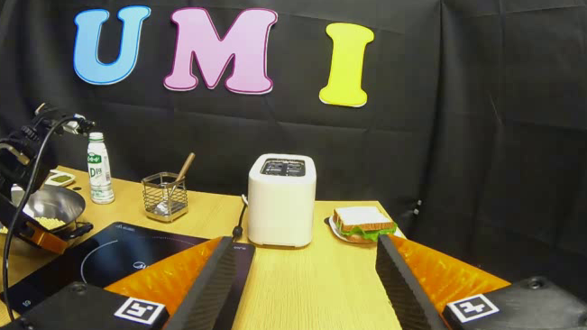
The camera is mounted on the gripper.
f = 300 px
distance camera to the spot at column 472, row 80: 82.6 cm
the spot at column 301, row 111 camera range: 95.1 cm
range to the spot at column 178, row 310: 8.3 cm
sensor-to-spot at column 388, row 210 distance: 109.0 cm
viewer distance to the spot at column 246, row 73: 89.9 cm
